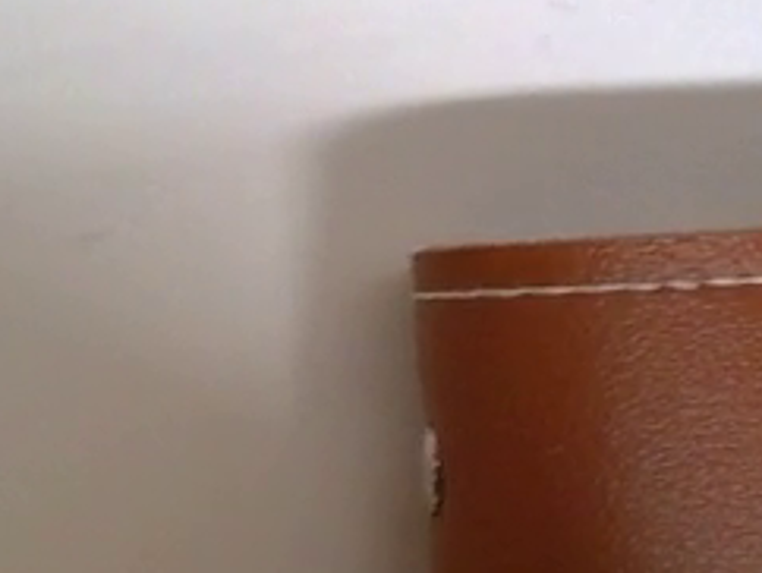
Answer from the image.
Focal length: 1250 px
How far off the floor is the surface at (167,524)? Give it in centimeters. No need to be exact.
0 cm
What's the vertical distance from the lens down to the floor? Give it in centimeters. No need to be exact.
9 cm
